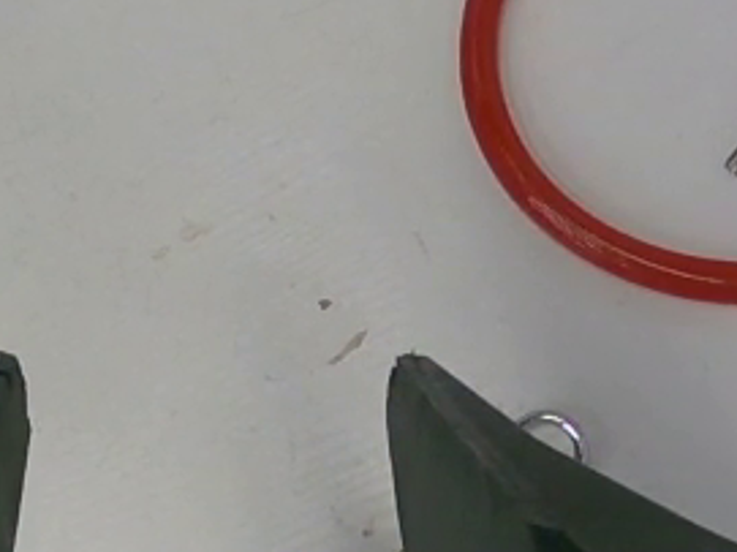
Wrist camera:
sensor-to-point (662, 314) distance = 12.9 inches
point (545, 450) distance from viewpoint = 4.3 inches
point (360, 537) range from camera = 12.8 inches
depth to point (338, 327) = 13.5 inches
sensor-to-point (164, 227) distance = 14.2 inches
